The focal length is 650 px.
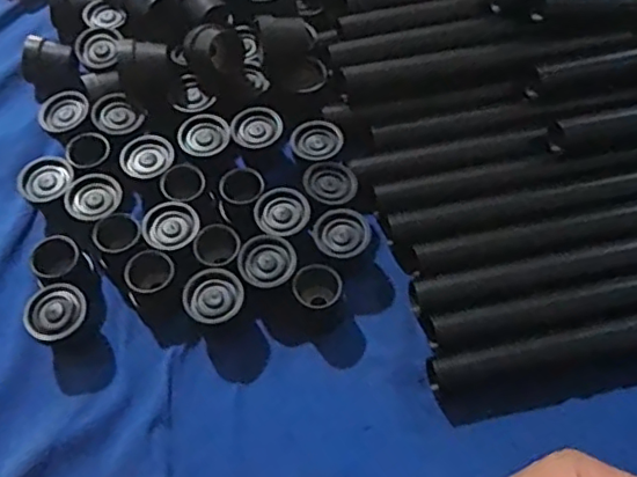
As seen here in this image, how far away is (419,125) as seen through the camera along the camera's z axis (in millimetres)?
471

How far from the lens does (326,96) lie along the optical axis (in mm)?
476

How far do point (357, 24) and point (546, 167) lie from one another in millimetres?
175

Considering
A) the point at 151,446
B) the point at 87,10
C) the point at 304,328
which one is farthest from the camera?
the point at 87,10

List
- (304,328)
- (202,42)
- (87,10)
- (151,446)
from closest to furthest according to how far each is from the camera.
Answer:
(151,446) → (304,328) → (202,42) → (87,10)

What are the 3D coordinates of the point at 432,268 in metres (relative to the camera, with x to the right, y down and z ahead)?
(0.073, 0.019, 0.414)

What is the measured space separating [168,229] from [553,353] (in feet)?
0.818

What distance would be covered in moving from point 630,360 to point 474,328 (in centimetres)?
9.8

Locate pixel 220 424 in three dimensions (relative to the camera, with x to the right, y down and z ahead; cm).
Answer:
(-5.7, 10.9, 38.2)

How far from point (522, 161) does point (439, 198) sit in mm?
68

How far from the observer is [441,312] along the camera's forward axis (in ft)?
1.310

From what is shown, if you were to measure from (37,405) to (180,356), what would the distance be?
87mm

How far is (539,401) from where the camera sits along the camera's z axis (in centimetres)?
39.1

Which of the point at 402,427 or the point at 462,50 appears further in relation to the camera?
the point at 462,50

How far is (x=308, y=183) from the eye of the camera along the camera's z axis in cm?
43.1

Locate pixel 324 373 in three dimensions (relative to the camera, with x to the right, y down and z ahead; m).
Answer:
(0.004, 0.083, 0.399)

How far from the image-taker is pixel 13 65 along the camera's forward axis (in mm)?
511

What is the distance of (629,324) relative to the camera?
0.397 metres

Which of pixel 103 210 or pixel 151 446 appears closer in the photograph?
pixel 151 446

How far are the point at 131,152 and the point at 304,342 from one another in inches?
6.89

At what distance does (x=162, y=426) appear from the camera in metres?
0.379

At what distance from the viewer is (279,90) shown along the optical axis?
0.477 m

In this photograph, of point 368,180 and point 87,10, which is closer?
point 368,180
